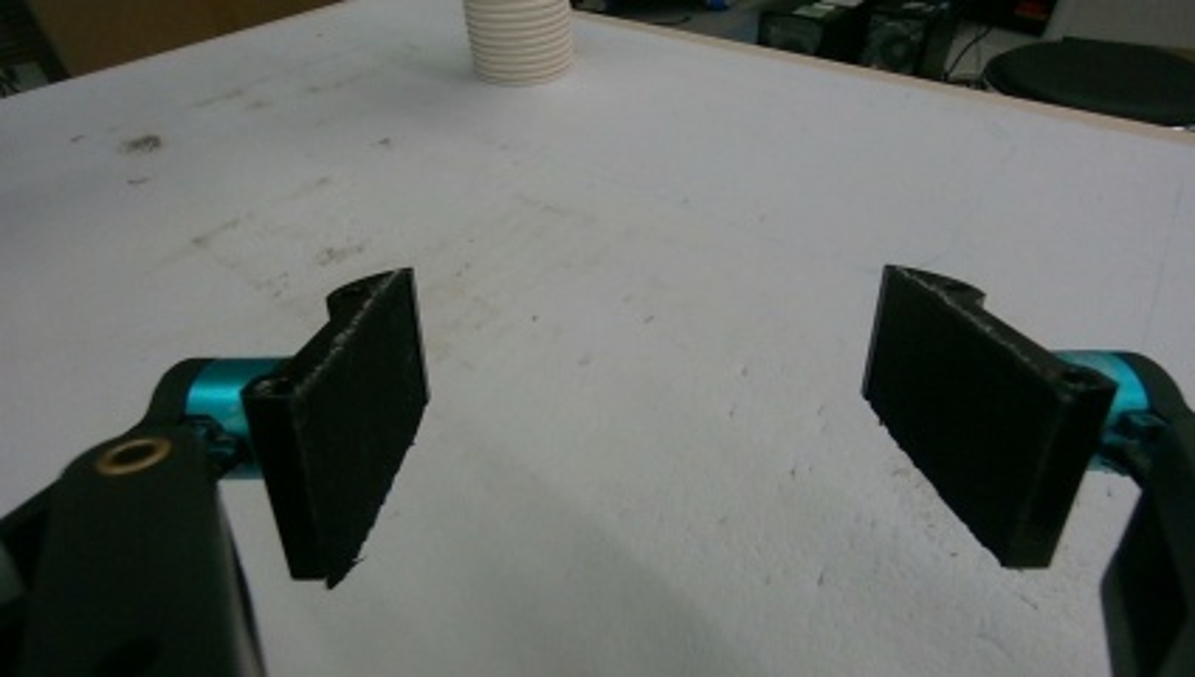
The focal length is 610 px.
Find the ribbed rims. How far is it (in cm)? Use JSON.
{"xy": [519, 43], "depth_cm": 39.7}
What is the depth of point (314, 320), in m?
0.244
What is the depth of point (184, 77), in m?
0.458
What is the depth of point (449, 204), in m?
0.303
